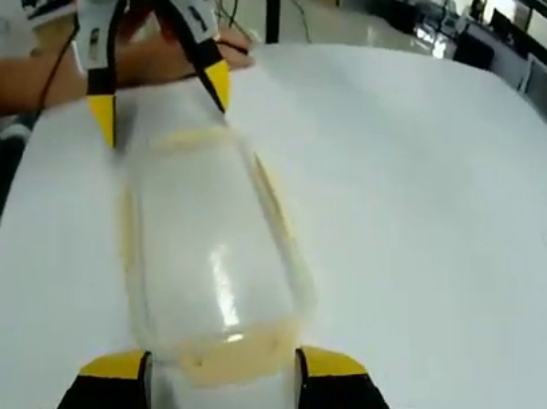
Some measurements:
(1) Tell me if the yellow latch at [222, 360] is farther away than the container at [209, 270]. Return JSON.
Solution: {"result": false}
(2) Tell me if the surface at [438, 70] is farther away than the surface at [260, 328]. Return JSON.
Solution: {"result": true}
(3) Tell me if the surface at [360, 369] is farther away than the surface at [167, 333]. Return JSON.
Solution: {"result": false}
(4) Tell me if the surface at [286, 76] is farther away than the surface at [367, 361]. Return JSON.
Solution: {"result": true}
(5) Where along the depth axis is the surface at [347, 373], counting from the camera (cm)? Return JSON.
Solution: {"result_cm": 8}
